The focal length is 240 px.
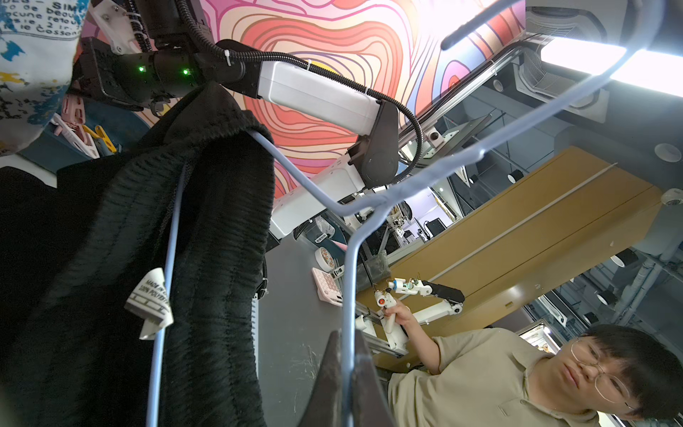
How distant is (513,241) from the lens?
2.10 m

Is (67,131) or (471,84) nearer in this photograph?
(67,131)

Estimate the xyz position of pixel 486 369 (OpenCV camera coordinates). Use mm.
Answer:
(482, 502, 803)

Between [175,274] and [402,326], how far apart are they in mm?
1009

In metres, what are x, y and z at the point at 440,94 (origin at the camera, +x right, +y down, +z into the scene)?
(0.301, -0.335, 0.737)

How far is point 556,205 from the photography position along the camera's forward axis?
2.05 m

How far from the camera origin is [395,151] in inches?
16.12

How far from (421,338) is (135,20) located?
1103mm

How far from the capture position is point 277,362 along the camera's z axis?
474 millimetres

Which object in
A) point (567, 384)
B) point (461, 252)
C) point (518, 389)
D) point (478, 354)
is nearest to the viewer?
point (567, 384)

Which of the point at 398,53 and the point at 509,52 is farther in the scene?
the point at 509,52

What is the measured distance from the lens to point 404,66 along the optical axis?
0.65 meters

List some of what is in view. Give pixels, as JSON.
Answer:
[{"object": "wire hanger", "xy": [348, 277]}]

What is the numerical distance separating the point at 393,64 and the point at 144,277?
0.70 m

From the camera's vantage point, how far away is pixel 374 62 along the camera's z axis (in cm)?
62.5

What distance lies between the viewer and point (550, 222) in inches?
79.42

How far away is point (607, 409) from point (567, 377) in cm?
9.7

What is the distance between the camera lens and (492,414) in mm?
725
